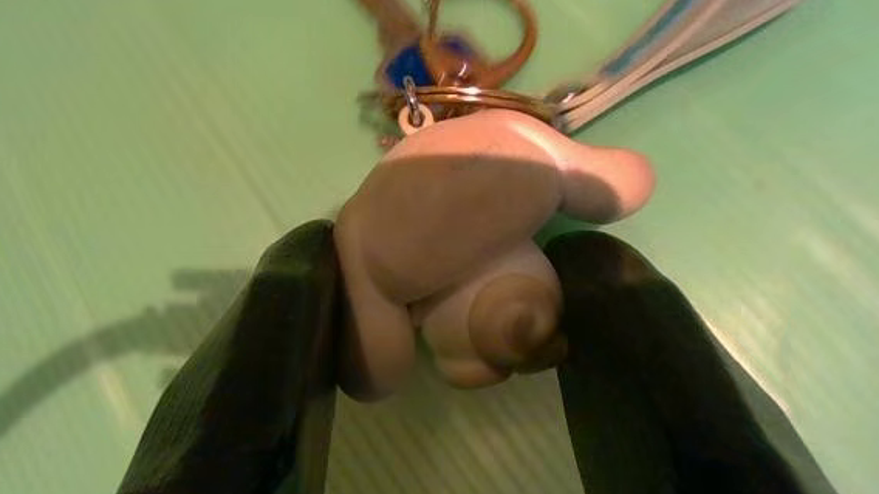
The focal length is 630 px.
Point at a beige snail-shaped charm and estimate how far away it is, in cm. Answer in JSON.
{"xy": [441, 257], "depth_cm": 8.1}
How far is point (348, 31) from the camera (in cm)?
14.3
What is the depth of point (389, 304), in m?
0.084
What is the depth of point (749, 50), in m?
0.125
